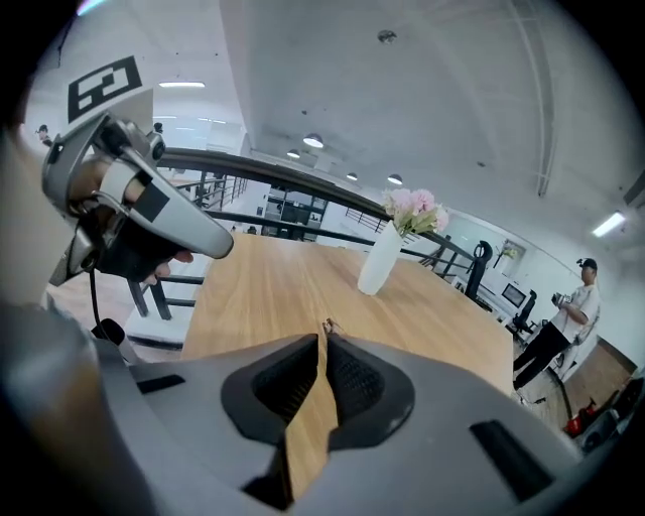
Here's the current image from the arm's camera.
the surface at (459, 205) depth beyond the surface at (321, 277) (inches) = 120.4
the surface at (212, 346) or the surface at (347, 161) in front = surface at (212, 346)
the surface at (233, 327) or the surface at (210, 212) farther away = surface at (210, 212)
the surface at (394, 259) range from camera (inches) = 14.0
